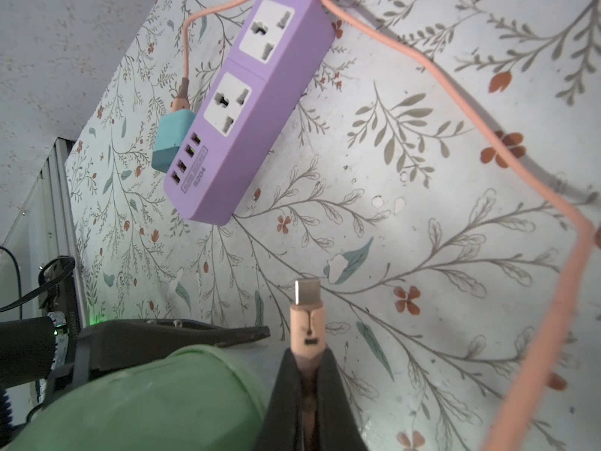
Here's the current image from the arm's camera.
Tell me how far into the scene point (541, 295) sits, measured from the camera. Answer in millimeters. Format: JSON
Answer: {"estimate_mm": 101}
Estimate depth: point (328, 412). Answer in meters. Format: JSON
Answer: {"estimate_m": 0.066}
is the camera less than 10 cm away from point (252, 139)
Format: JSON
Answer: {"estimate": false}
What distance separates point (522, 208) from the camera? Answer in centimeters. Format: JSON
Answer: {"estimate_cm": 10.7}
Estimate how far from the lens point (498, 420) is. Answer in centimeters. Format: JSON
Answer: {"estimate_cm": 10.2}
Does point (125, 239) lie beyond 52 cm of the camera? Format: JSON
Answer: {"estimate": false}
